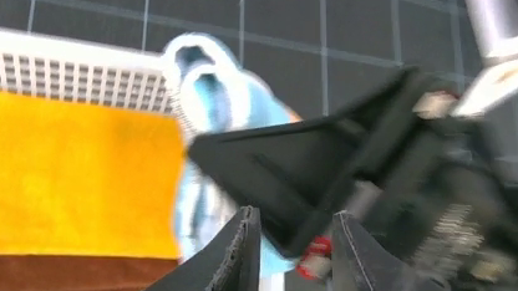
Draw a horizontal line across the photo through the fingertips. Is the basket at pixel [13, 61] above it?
Yes.
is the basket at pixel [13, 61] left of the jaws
Yes.
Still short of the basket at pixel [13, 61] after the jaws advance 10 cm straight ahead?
Yes.
